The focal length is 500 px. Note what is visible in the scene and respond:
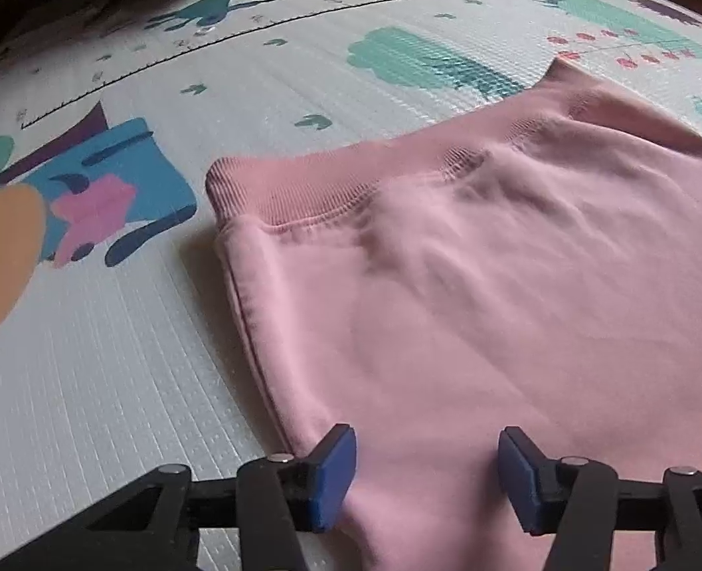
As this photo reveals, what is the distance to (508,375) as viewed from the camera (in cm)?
17.6

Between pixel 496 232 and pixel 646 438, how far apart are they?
12.1cm

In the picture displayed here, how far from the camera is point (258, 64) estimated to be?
425 mm

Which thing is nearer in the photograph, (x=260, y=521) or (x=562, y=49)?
(x=260, y=521)

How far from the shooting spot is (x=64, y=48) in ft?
2.058

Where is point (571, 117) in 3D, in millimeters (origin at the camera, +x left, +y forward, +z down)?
(-139, 286, -113)

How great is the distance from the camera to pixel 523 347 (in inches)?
7.23

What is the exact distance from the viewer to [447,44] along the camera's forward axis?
0.434 meters

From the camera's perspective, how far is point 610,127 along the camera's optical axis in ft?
0.917

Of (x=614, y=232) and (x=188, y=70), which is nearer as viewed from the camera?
(x=614, y=232)

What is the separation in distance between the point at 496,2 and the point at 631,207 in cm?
46.2

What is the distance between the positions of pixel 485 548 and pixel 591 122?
0.268 metres

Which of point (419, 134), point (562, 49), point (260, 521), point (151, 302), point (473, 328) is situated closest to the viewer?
point (260, 521)

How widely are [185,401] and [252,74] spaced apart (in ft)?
1.050

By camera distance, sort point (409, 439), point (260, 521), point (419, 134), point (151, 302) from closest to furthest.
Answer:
point (260, 521), point (409, 439), point (151, 302), point (419, 134)

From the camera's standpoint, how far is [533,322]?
0.191 metres

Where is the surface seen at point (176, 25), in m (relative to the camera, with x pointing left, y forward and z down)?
(0.247, 0.576, -0.351)

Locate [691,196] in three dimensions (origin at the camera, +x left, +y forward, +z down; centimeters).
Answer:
(-20.1, 24.3, -5.9)

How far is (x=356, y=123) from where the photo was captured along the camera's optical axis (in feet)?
1.068

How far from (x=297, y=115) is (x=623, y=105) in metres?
0.226

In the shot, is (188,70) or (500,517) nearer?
(500,517)

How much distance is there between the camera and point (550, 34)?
1.529 feet

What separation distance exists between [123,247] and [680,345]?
28.3 cm
